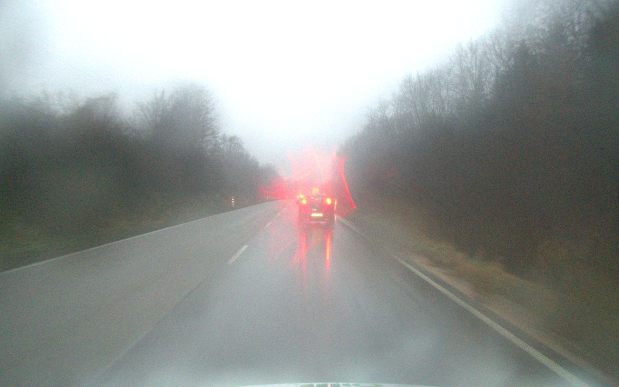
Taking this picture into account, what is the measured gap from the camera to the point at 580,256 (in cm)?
1536

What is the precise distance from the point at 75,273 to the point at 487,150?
1814 cm

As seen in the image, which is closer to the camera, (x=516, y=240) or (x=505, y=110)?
(x=516, y=240)

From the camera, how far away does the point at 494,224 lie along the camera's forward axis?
1796 centimetres

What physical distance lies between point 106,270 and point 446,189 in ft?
72.5

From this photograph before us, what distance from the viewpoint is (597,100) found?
2248 centimetres

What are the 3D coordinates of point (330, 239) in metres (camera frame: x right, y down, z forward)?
(0.74, 2.12, 23.60)

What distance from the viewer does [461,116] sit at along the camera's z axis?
27214 millimetres

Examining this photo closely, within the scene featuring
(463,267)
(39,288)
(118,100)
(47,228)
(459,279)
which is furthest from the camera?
(118,100)

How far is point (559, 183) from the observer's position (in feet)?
50.3

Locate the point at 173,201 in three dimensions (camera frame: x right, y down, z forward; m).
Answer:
(-9.95, 0.76, 36.87)

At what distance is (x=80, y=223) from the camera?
20.2 m

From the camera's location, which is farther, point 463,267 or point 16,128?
point 16,128

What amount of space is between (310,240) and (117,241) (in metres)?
9.69

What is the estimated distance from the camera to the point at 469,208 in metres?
22.4

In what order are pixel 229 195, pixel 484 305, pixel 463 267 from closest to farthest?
pixel 484 305 < pixel 463 267 < pixel 229 195

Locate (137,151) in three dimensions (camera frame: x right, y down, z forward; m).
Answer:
(-10.82, -2.26, 31.71)

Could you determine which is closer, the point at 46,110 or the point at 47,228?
the point at 47,228

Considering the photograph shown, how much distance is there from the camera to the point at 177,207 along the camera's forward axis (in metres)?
36.5

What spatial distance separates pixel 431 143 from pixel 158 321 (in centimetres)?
2563

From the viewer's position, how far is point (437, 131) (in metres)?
31.0

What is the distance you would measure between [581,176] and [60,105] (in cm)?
2185

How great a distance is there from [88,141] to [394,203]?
1868cm
